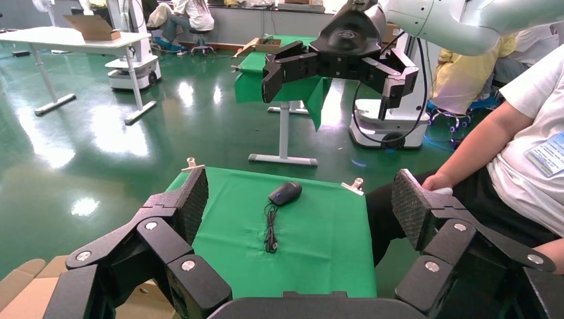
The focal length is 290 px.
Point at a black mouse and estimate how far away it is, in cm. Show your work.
Pixel: (286, 193)
Edges: (274, 203), (298, 184)
Size in the image = √((298 - 274)² + (203 - 184)²) = 31 px
True size ≈ 9.3 cm
Depth = focal length · true size / size in the image = 290 · 9.3 / 31 = 87.0 cm
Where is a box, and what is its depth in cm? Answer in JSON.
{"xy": [28, 284], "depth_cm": 59.5}
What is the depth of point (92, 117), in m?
2.804
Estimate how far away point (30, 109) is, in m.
2.895
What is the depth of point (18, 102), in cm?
303.8
